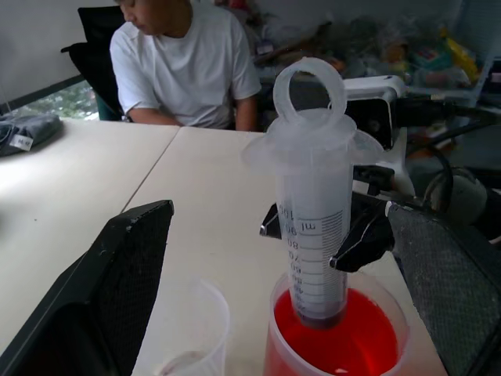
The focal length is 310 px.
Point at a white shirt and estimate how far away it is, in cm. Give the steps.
Pixel: (185, 63)
Edges: (118, 91), (249, 54)
Span in pixels = sqrt((249 - 118)^2 + (91 - 54)^2) = 136 px
Physical span ≈ 40.7 cm
Distance from the camera = focal length * physical span / span in pixels = 310 * 40.7 / 136 = 92.8 cm
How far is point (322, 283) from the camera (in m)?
0.17
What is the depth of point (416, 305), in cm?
8.2
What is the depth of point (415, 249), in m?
0.08
